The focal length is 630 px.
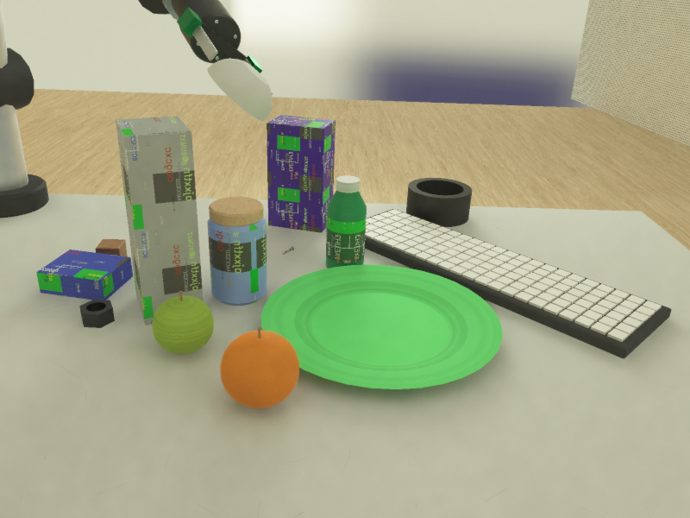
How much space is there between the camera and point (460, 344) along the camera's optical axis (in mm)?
662

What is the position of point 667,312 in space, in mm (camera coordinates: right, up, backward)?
(377, -62, -733)

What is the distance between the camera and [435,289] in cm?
76.7

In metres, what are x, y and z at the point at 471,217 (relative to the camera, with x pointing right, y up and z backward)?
(0.206, 0.067, -1.024)

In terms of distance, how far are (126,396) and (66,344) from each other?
11.9 centimetres

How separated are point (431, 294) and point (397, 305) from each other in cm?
4.7

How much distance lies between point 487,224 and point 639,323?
1.128 feet

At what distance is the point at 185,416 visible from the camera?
0.555 m

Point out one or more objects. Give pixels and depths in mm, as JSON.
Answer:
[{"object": "plate", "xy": [384, 326], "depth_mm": 697}, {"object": "box", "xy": [84, 274], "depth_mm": 731}, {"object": "bottle", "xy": [346, 224], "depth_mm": 795}]

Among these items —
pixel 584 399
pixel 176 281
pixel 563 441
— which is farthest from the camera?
pixel 176 281

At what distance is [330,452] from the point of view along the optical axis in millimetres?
520

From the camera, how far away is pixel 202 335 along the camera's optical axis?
2.044 feet

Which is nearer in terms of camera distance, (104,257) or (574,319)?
(574,319)

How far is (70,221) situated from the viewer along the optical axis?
0.949 m

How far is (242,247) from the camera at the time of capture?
2.295 feet

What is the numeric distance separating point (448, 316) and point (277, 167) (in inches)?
14.02

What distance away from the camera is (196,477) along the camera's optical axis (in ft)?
1.606

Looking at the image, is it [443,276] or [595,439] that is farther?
[443,276]
